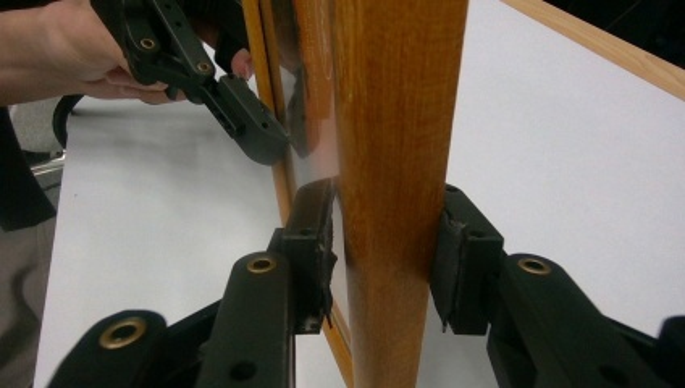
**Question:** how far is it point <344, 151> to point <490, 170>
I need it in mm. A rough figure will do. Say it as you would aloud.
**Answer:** two hundred sixteen millimetres

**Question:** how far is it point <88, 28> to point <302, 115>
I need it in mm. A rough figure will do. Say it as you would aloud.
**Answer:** one hundred fifty-four millimetres

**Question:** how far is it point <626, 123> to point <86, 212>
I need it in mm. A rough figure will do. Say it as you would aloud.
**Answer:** four hundred twenty-four millimetres

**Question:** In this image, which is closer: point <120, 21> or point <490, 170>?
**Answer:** point <120, 21>

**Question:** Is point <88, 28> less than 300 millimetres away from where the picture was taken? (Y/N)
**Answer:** Y

